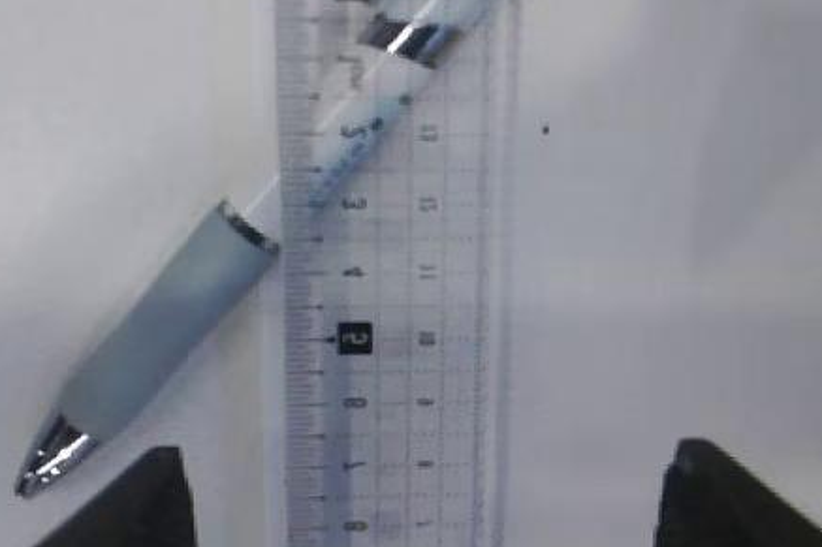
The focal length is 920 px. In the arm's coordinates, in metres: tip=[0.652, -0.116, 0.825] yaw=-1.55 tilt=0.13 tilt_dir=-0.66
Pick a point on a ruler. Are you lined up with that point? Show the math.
Ruler: pixel (392, 350)
Where the gripper would land: (409, 395)
Error right in the picture ≈ -0.003 m
Error up in the picture ≈ 0.008 m
Picture right, in the arm's axes = (cos(yaw), sin(yaw)) = (cos(-1.55), sin(-1.55)) = (0.021, -1.000)
Picture up, in the arm's axes = (-sin(yaw), cos(yaw)) = (1.000, 0.021)
Move = error right × picture right + error up × picture up = -0.003 × (0.021, -1.000) + 0.008 × (1.000, 0.021) = (0.008, 0.003) m
Goal = tip + move = (0.652, -0.116) + (0.008, 0.003) = (0.660, -0.113) m
Length of the move = √(0.008² + 0.003²) = 0.009 m
Lined up (within 0.02 m)? 0.009 < 0.02, so yes
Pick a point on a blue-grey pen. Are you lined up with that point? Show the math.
Blue-grey pen: pixel (177, 320)
Where the gripper would land: (409, 395)
Error right in the picture ≈ -0.034 m
Error up in the picture ≈ 0.014 m
Picture right, in the arm's axes = (cos(yaw), sin(yaw)) = (cos(-1.55), sin(-1.55)) = (0.021, -1.000)
Picture up, in the arm's axes = (-sin(yaw), cos(yaw)) = (1.000, 0.021)
Move = error right × picture right + error up × picture up = -0.034 × (0.021, -1.000) + 0.014 × (1.000, 0.021) = (0.013, 0.034) m
Goal = tip + move = (0.652, -0.116) + (0.013, 0.034) = (0.665, -0.082) m
Length of the move = √(0.013² + 0.034²) = 0.036 m
Lined up (within 0.02 m)? 0.036 ≥ 0.02, so no
